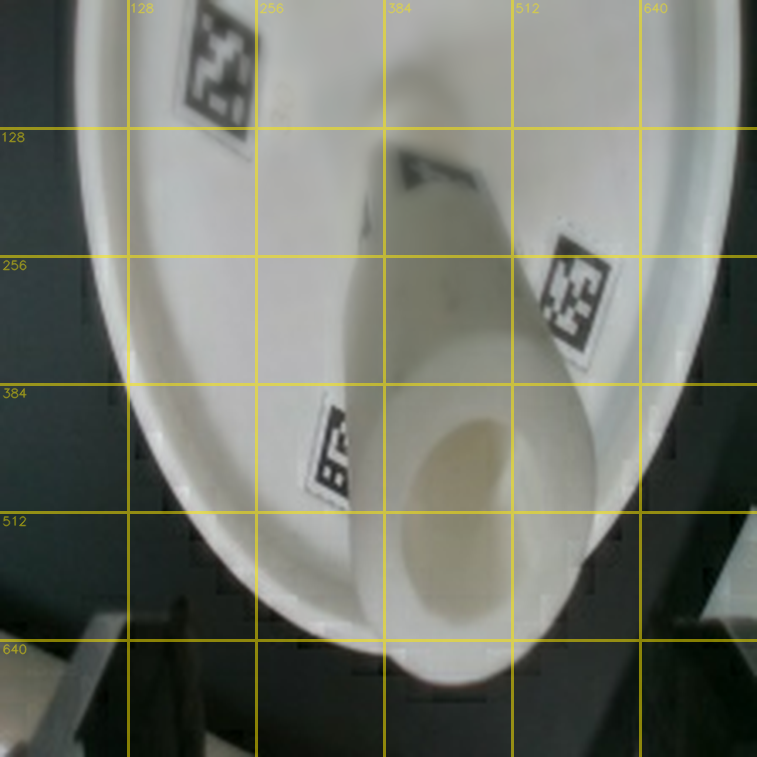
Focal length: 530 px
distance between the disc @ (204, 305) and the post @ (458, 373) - 0.129 m
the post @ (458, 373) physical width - 0.039 m
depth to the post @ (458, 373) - 0.084 m
